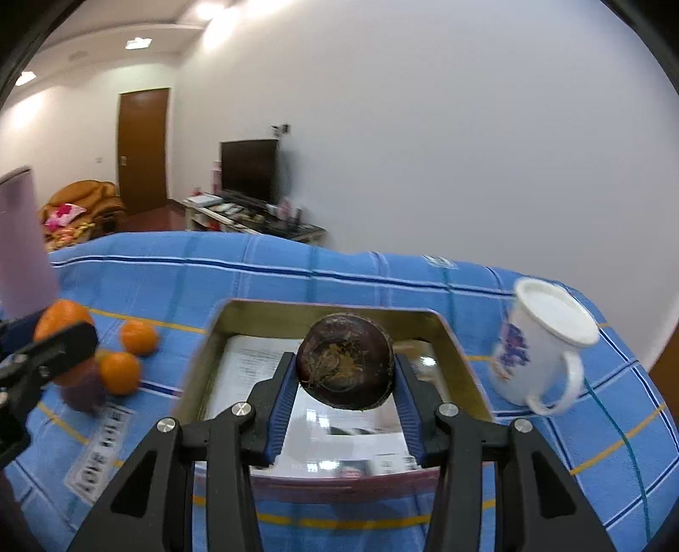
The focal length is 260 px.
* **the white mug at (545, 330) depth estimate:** 156 mm.
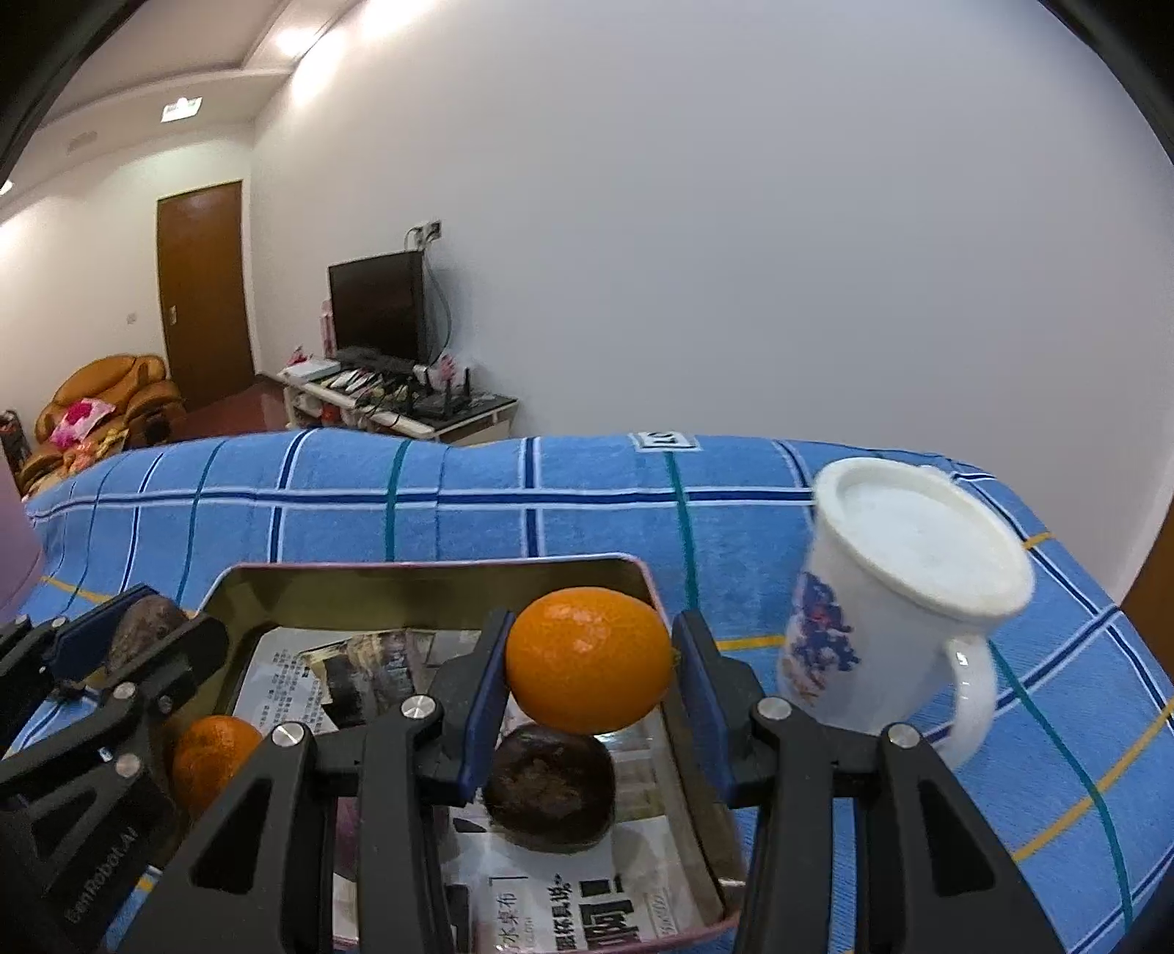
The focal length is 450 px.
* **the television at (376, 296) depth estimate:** 1561 mm.
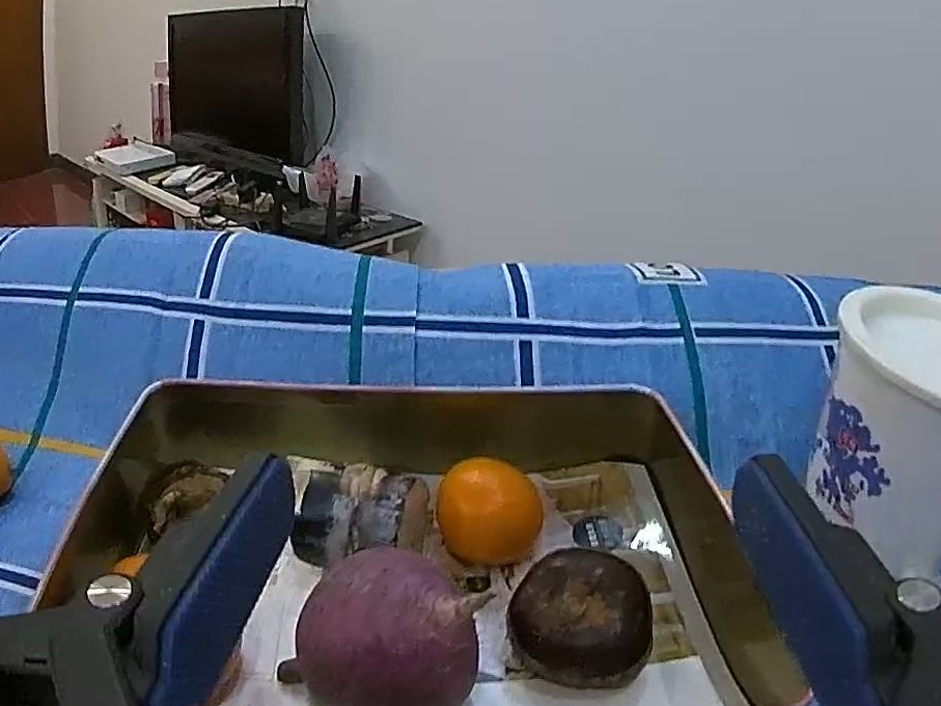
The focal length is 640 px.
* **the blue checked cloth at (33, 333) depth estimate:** 262 mm.
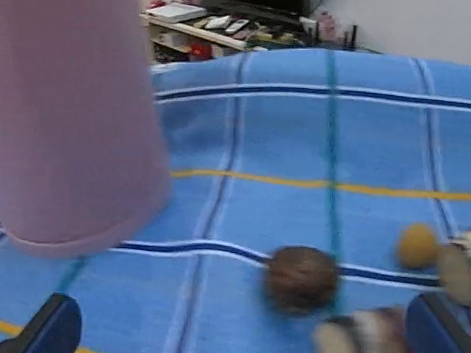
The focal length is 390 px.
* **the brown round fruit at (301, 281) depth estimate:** 179 mm.
